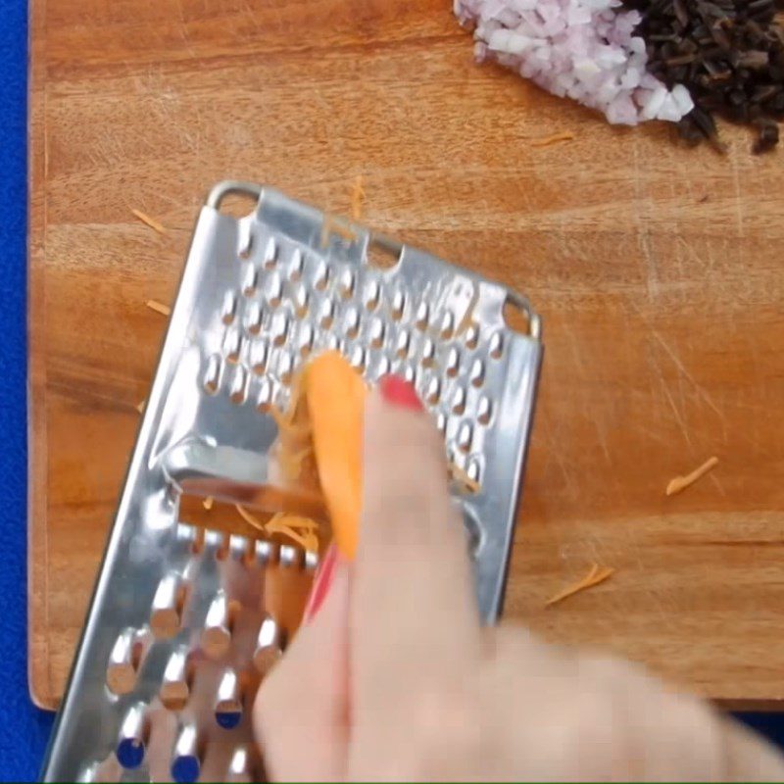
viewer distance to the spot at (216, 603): 33.7 centimetres
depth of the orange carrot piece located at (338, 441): 32.0 centimetres
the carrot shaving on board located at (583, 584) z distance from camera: 41.2 centimetres
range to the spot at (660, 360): 42.9 centimetres
